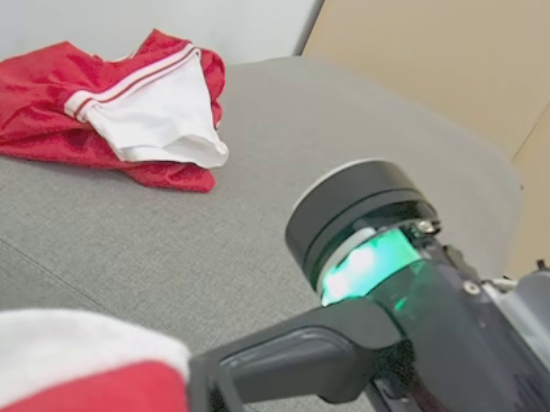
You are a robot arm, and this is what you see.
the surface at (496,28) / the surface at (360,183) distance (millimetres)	1563
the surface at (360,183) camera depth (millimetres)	194
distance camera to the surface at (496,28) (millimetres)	1635
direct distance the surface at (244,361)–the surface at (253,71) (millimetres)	882
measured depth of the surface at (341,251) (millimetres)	189
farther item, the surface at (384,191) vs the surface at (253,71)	surface at (253,71)
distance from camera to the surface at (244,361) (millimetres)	132
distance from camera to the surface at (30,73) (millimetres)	564
